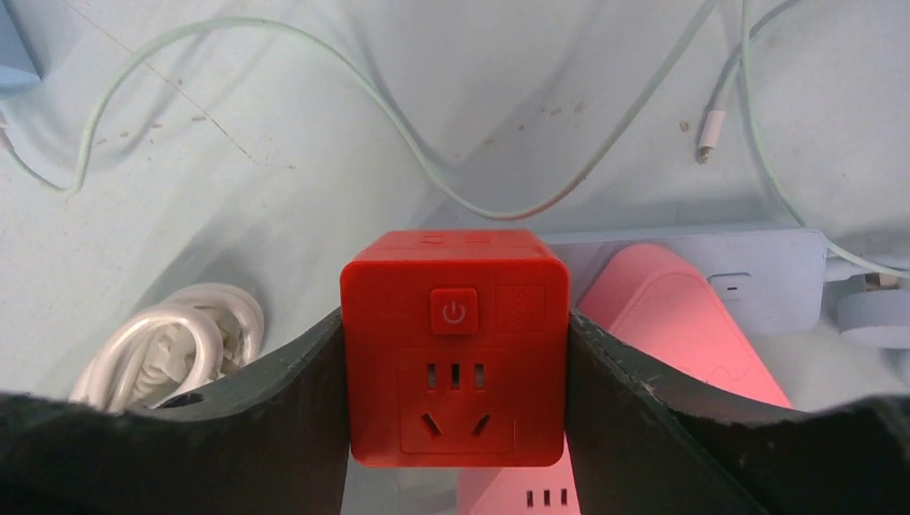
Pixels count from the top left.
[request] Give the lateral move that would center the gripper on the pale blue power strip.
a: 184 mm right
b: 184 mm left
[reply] b
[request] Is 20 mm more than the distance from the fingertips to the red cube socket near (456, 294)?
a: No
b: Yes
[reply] a
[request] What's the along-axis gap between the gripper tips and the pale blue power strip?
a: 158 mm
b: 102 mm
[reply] b
